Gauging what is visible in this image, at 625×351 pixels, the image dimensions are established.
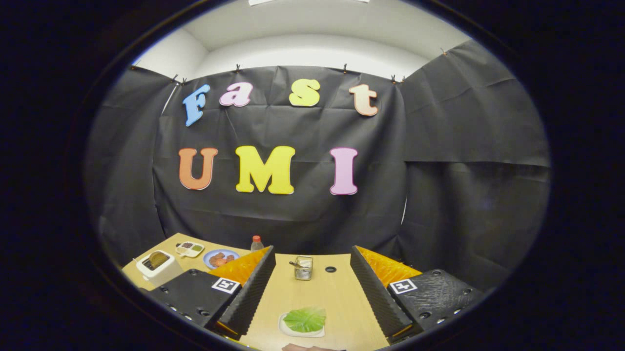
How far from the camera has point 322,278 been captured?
1.881 feet

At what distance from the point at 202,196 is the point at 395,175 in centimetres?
124.9

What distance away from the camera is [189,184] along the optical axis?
0.788 meters

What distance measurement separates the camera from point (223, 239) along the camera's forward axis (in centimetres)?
83.9

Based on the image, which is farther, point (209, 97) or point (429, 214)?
point (209, 97)

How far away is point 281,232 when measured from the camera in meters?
0.901

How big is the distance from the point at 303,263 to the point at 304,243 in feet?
1.061

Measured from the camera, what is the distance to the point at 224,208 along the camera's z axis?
2.800ft

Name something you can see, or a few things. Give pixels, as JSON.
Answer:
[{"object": "toaster", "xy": [157, 267]}, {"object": "leafy greens", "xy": [305, 319]}]

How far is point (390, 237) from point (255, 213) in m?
0.894

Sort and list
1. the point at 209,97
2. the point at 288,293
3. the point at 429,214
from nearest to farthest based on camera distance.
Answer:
the point at 288,293 → the point at 429,214 → the point at 209,97

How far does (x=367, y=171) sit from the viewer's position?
926 millimetres

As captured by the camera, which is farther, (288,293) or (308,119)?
(308,119)

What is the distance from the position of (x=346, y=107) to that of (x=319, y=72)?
0.372m

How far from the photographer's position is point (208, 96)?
0.761m

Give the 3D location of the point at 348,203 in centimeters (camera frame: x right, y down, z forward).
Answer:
(19.4, 17.7, 94.2)

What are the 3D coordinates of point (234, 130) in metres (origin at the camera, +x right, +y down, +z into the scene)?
(-0.516, -0.342, 0.836)

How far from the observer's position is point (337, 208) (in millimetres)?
935
